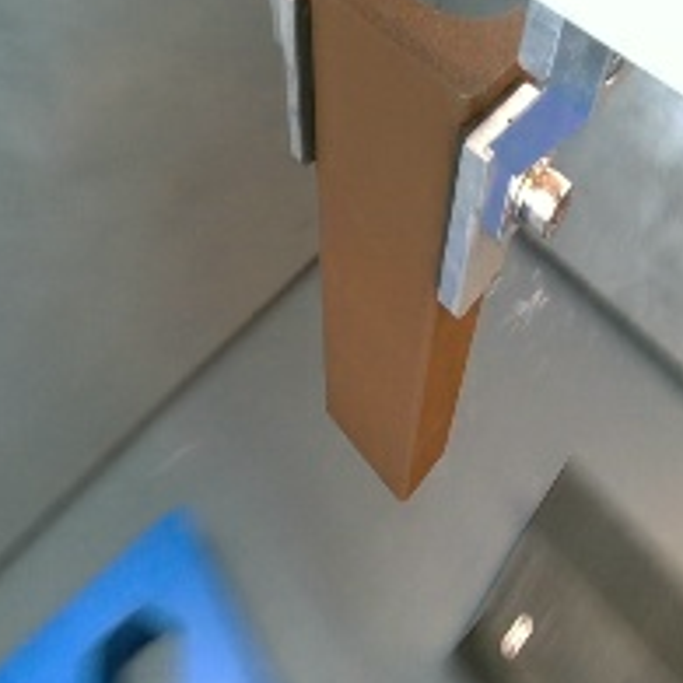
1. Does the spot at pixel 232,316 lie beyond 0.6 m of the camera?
No.
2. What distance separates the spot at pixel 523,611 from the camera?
The camera sees the spot at pixel 523,611 at a depth of 0.318 m.
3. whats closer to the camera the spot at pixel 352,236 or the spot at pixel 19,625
Checking the spot at pixel 352,236 against the spot at pixel 19,625, the one with less depth is the spot at pixel 352,236.
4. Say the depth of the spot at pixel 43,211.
From the viewpoint of this photo, the spot at pixel 43,211 is 0.313 m away.
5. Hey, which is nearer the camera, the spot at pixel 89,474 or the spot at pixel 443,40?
Between the spot at pixel 89,474 and the spot at pixel 443,40, the one that comes first in depth is the spot at pixel 443,40.
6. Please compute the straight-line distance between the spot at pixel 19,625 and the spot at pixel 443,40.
In the real scene, the spot at pixel 19,625 and the spot at pixel 443,40 are separated by 0.330 m, point to point.
